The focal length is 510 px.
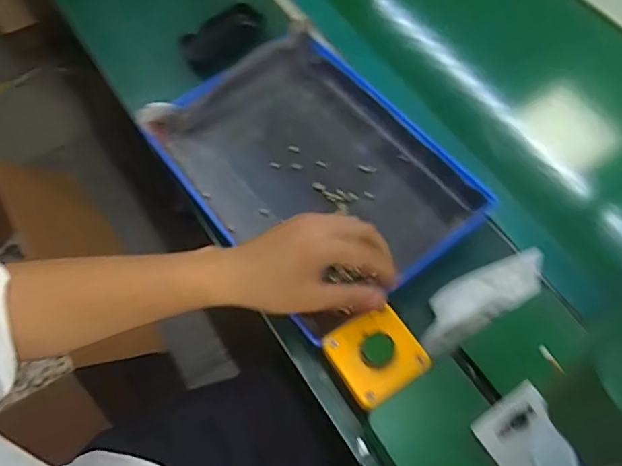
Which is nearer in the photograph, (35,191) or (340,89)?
(340,89)

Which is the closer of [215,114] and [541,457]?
[541,457]

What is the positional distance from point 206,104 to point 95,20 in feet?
1.059

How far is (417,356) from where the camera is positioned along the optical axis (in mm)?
422

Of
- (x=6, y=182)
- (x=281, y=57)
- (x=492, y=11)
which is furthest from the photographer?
(x=6, y=182)

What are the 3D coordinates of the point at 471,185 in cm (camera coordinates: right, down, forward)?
(16.6, -4.9, 52.8)

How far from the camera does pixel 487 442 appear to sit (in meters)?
0.376

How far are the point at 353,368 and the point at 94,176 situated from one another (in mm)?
1316

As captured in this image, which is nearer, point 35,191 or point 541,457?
point 541,457

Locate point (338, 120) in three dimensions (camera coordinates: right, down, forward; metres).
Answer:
(0.033, -0.134, 0.611)

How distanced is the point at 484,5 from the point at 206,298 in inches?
23.61

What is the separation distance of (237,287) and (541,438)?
0.838 ft

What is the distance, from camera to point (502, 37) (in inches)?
30.33

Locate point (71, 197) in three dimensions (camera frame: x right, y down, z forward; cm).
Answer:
(-55.7, -8.2, 118.6)

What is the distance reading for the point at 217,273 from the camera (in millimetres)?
420

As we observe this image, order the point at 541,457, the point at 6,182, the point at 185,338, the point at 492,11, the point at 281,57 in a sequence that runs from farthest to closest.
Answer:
the point at 185,338, the point at 6,182, the point at 492,11, the point at 281,57, the point at 541,457

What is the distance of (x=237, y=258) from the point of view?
42.3cm

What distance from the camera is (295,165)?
0.573 meters

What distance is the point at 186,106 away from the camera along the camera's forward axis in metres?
0.588

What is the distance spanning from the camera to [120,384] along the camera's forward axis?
851 millimetres

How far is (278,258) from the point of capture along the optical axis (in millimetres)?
410

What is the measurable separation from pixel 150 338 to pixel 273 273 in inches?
38.55

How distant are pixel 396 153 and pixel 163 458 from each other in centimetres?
42.1
